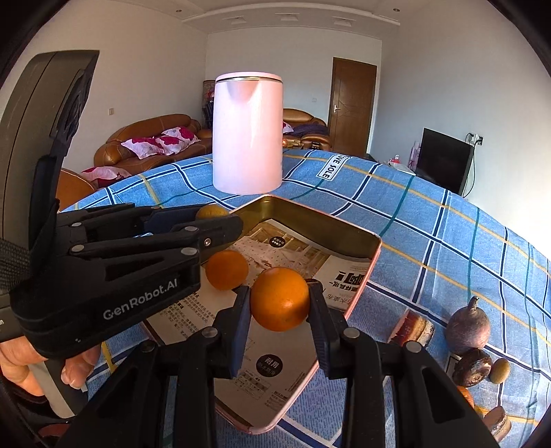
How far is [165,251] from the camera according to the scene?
0.256ft

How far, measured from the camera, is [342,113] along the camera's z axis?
3544 mm

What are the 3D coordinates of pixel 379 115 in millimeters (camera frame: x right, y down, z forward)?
(1937, -2319, 3206)

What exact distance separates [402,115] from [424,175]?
143.5 centimetres

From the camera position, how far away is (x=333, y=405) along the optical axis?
0.351 ft

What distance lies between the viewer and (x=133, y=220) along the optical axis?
4.75 inches

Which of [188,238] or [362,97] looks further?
[362,97]

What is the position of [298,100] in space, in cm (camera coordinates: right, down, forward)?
(40.1, -265.3, 346.1)

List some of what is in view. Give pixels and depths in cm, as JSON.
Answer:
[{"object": "small orange", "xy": [226, 270], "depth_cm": 17.7}, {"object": "bigger orange", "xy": [280, 299], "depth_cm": 10.2}]

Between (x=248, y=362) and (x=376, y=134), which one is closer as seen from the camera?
(x=248, y=362)

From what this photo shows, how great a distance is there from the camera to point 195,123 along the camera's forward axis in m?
3.035

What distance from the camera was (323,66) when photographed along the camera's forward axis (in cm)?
299.8

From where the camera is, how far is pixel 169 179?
368 millimetres

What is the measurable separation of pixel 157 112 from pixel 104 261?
3.703 metres

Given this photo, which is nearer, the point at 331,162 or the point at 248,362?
the point at 248,362

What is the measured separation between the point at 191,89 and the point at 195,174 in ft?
13.367

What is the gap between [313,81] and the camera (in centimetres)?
322.0

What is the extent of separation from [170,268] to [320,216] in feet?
0.604
